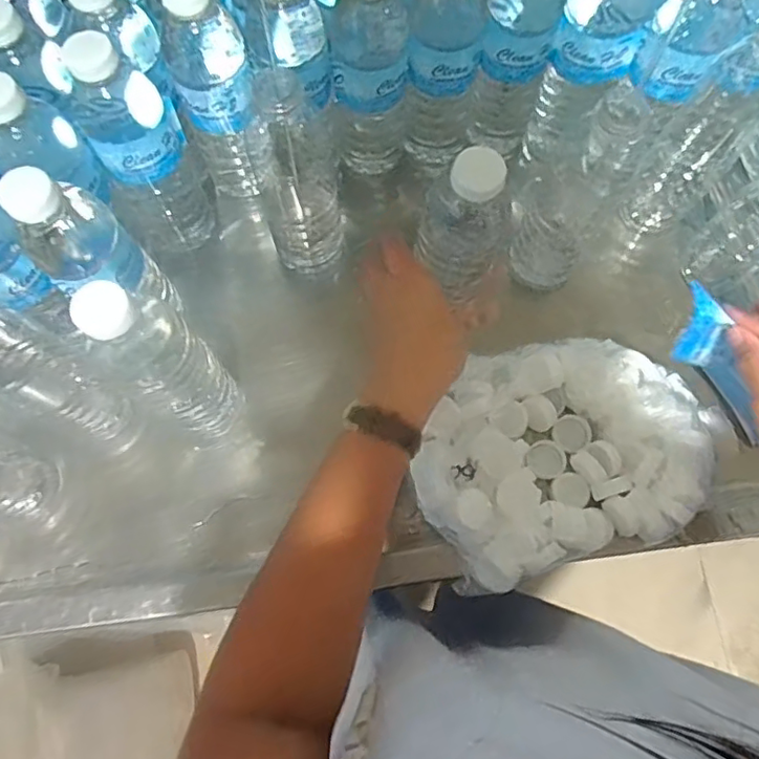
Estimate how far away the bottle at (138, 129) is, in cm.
46.1
